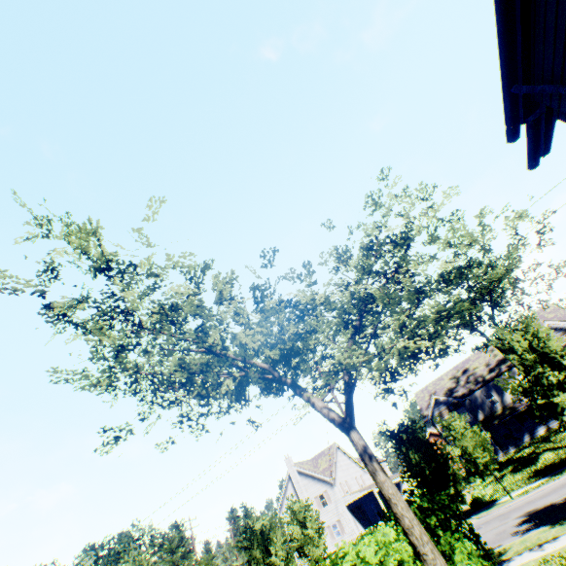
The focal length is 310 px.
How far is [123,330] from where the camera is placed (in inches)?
376

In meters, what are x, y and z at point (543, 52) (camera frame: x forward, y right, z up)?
(4.85, 3.96, 3.50)

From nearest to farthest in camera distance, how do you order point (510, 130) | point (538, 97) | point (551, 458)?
1. point (538, 97)
2. point (510, 130)
3. point (551, 458)

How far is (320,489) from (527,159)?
46651 millimetres

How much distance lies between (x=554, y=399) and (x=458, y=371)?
34.5m

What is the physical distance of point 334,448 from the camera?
46.2 meters

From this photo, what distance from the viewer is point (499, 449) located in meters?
34.1

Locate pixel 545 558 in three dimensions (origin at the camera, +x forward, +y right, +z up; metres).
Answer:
(10.24, 8.94, -9.43)

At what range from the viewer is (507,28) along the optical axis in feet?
15.0

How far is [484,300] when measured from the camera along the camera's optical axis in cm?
2772

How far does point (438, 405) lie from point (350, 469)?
57.8 feet

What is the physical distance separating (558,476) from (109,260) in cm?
2839

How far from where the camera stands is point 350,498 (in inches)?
1535

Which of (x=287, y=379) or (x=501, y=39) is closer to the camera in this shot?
(x=501, y=39)

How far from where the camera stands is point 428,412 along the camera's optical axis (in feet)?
126

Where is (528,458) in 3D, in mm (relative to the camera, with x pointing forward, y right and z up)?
(27025, 21839, -15678)

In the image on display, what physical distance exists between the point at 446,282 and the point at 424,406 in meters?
38.6

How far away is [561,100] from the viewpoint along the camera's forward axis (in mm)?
5225

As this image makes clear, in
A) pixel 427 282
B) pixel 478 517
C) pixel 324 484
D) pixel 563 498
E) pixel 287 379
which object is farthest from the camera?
pixel 324 484

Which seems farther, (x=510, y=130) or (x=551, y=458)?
(x=551, y=458)

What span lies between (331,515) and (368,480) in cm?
1048

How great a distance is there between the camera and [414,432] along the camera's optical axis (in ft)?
50.4

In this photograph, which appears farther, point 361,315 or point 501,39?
point 361,315
